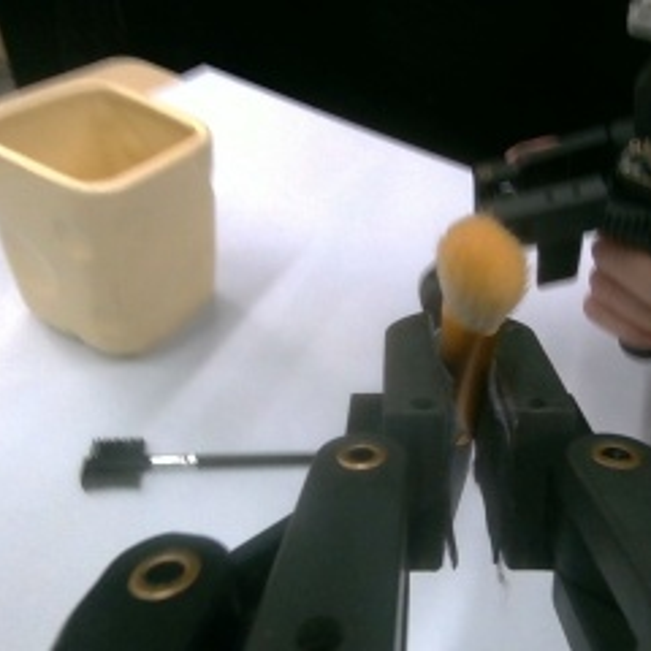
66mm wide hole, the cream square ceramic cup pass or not no
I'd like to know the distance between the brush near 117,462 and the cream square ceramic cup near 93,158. 165mm
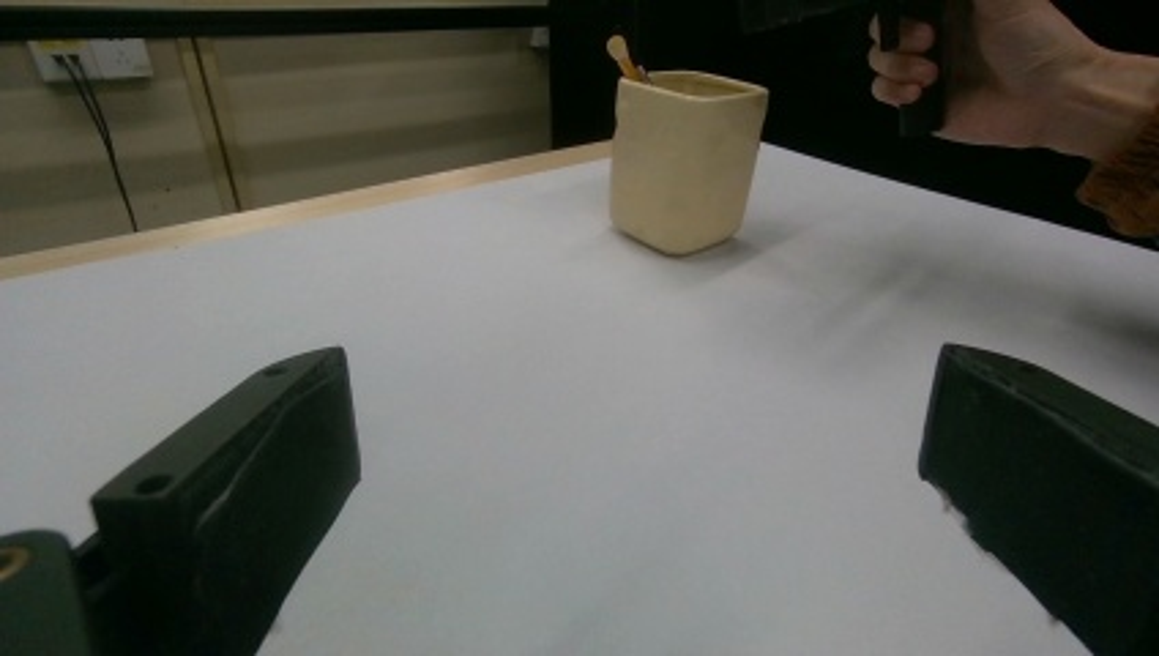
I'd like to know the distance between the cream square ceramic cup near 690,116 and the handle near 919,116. 149mm
